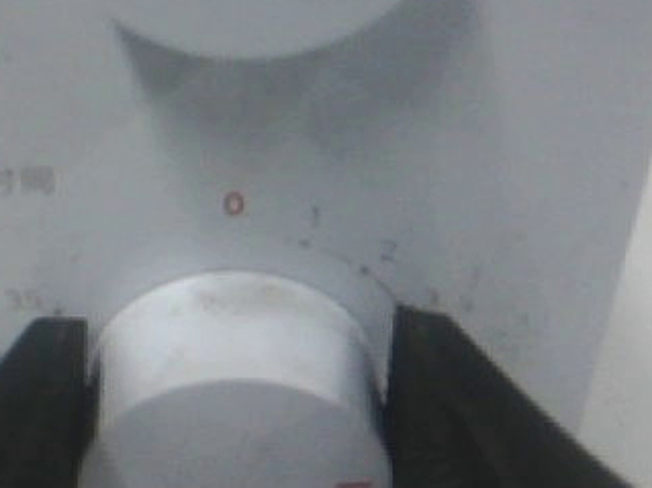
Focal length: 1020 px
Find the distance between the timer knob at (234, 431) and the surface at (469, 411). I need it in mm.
about 29mm
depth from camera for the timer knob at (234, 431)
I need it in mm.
about 113mm
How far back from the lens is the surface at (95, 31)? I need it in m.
about 0.101m
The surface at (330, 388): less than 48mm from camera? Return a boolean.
false
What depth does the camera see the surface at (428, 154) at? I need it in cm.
about 11.4cm
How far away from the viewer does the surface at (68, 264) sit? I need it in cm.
about 11.9cm
